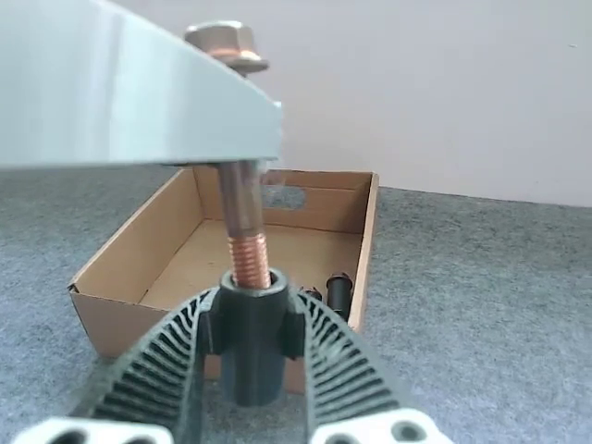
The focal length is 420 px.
Q: If I'm looking through this camera, how far away is the point at x=561, y=57?
1: 346 mm
2: 158 mm
A: 1
Q: Estimate the camera's range to the sleeve near x=251, y=350.
1: 54 mm
2: 109 mm
3: 452 mm
4: 222 mm
A: 2
Q: I'd like the distance from the camera to the point at x=120, y=307.
1: 1205 mm
2: 2579 mm
3: 263 mm
4: 563 mm
A: 3
Q: I need the actual distance from the sleeve near x=251, y=350 to the point at x=440, y=80, not the on-screen one.
1: 351 mm
2: 244 mm
3: 118 mm
4: 170 mm
A: 1
Q: How far back from the point at x=453, y=356 is the point at x=440, y=80 along the optical axis?
1: 43 mm
2: 107 mm
3: 68 mm
4: 27 mm
A: 2
